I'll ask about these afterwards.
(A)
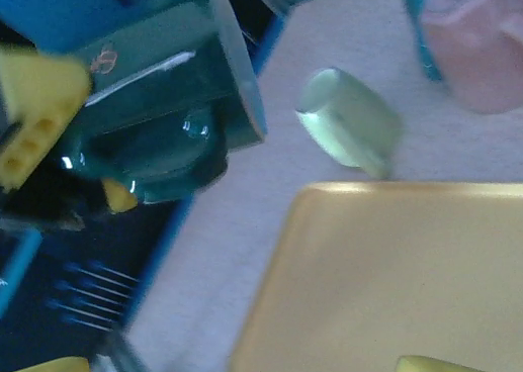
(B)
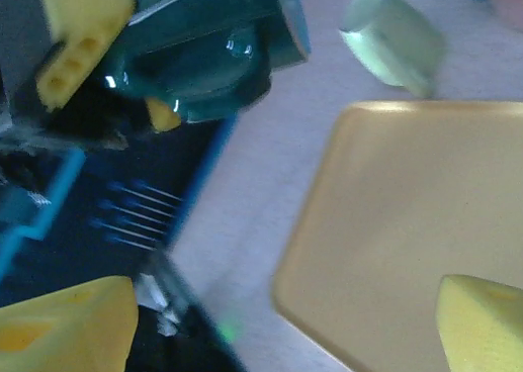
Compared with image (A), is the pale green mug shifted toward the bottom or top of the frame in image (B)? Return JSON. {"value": "top"}
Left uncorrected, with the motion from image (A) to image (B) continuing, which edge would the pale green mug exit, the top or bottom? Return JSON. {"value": "top"}
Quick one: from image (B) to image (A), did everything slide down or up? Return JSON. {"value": "down"}
